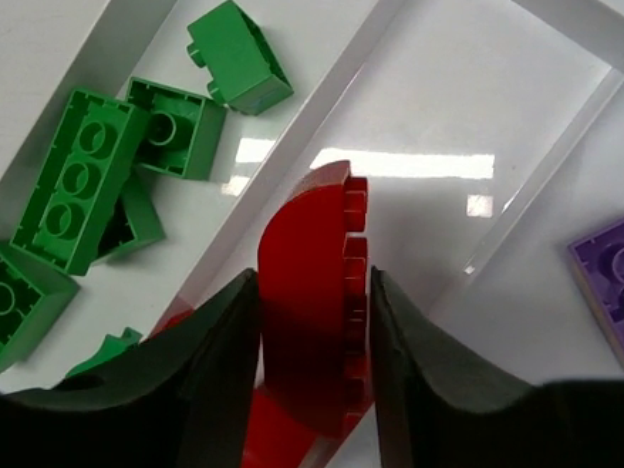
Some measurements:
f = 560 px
From which side should air be blown at the white thin-walled plastic tray at (513, 110) to move it away from the photo's middle, left or right?
left
From the viewpoint of someone standing in front of the camera but facing away from the lens, on which side, right or left, does the glossy green rectangular plastic brick at (100, 134) sit relative to the green lego at (229, 43)?
left
If the green lego at (229, 43)'s image x-coordinate (increasing rightward) were mistakenly reported using the glossy green rectangular plastic brick at (100, 134)'s, would the value be too small or too large?
too small
